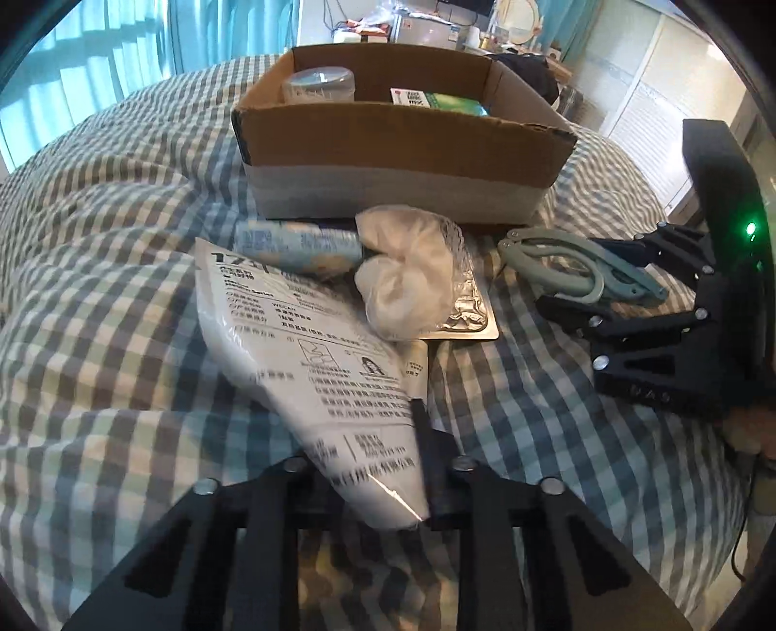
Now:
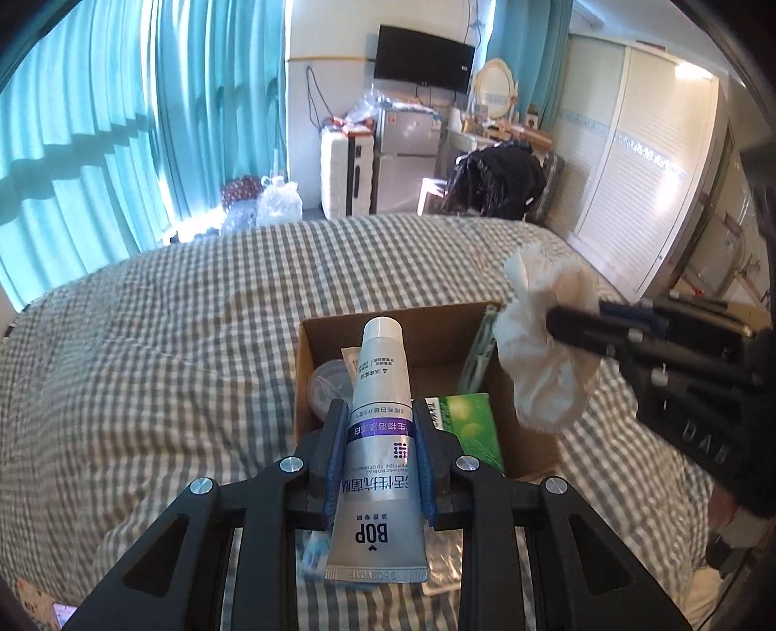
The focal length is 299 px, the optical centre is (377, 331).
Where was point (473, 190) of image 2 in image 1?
hidden
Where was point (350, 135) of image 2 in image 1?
[363, 33]
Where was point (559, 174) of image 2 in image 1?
[576, 107]
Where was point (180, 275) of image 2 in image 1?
[179, 86]
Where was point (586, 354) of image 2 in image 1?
moved
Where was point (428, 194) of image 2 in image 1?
hidden
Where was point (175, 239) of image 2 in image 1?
hidden
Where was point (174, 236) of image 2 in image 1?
hidden
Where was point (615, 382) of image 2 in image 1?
[625, 195]
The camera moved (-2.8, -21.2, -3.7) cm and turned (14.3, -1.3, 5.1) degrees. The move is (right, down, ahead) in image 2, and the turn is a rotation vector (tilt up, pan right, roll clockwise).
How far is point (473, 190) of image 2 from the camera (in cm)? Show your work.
Match in image 1: hidden, so can't triangulate
Depth by eye ≈ 119.3 cm
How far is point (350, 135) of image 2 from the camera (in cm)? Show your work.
Match in image 1: (363, 33)
Lens distortion: too large to triangulate
Depth by eye ≈ 143.6 cm
